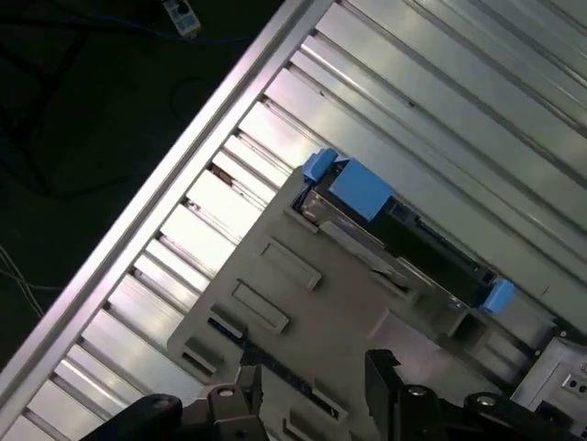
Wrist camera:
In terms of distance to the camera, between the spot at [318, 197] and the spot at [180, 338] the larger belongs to the spot at [180, 338].
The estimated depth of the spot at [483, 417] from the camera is 101 mm.
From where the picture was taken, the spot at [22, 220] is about 1136 mm away.
